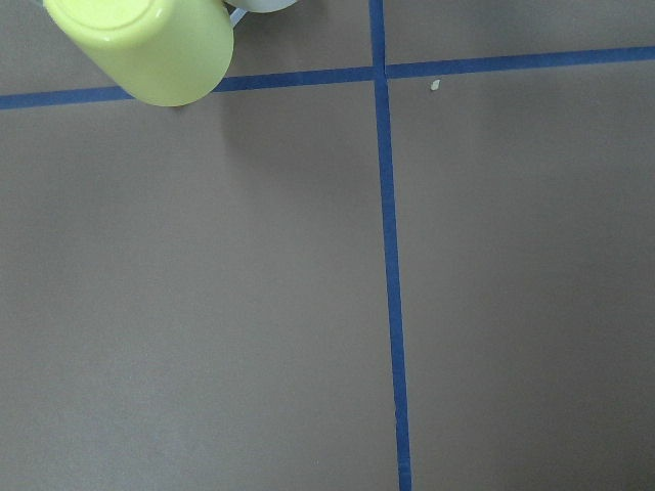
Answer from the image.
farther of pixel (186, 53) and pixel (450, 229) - Pixel (450, 229)
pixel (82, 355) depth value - 36.6 centimetres
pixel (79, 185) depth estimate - 35.2 centimetres
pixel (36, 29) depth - 34.0 centimetres
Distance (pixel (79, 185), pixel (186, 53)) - 18.1 centimetres
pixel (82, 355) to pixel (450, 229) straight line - 29.7 centimetres
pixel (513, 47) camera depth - 34.0 centimetres
